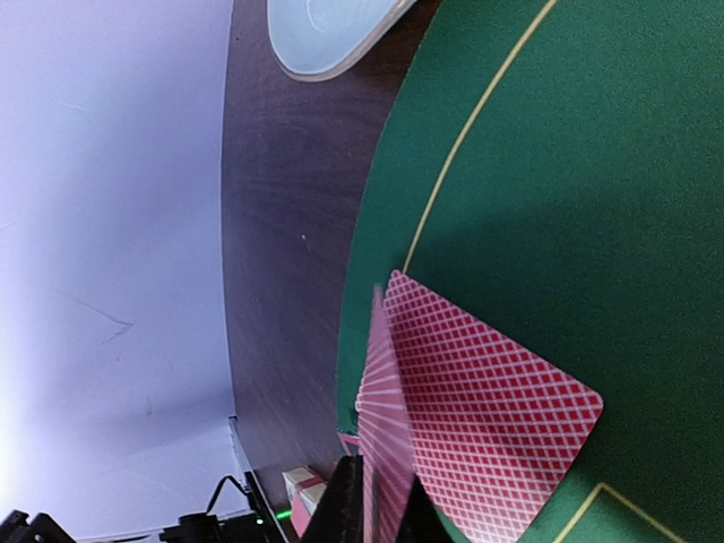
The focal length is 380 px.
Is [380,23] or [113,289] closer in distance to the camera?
[380,23]

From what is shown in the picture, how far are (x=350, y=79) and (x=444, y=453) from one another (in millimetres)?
154

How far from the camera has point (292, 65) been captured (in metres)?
0.15

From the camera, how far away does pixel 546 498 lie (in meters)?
0.08

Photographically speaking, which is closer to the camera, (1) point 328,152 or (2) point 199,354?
(1) point 328,152

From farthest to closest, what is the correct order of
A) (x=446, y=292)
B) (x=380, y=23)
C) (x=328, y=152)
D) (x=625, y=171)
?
(x=328, y=152) > (x=446, y=292) > (x=380, y=23) > (x=625, y=171)

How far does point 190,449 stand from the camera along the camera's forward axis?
602 mm

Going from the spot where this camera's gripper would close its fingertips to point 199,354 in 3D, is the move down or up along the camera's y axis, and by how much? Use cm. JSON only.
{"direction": "down", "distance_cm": 7.9}

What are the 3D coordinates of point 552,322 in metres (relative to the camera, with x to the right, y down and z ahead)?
(0.045, 0.013, 0.085)

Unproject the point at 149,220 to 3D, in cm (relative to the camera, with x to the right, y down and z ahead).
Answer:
(-28.6, -6.4, 44.7)

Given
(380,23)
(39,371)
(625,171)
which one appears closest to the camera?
(625,171)

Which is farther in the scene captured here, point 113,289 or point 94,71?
point 113,289

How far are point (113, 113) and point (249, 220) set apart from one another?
10.44 inches

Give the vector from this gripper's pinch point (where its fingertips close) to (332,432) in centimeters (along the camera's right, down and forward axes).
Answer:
(-2.3, 4.4, 12.4)

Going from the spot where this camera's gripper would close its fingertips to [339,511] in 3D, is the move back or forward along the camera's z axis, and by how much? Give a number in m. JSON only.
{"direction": "back", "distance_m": 0.026}

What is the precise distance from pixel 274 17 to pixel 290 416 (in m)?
0.28

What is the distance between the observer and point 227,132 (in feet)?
1.28

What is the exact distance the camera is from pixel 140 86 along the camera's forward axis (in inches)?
15.08

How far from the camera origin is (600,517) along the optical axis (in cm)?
7.1

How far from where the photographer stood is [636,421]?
65 millimetres

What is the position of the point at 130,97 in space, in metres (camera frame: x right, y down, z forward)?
(-0.294, -0.212, 0.382)

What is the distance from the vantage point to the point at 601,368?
0.240 feet

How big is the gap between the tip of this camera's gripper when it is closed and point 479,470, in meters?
0.03

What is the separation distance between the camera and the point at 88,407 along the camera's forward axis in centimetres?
48.4

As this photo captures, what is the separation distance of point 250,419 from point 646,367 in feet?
1.53

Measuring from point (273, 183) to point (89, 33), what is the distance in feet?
1.21

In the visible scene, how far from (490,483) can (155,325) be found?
53.3 cm
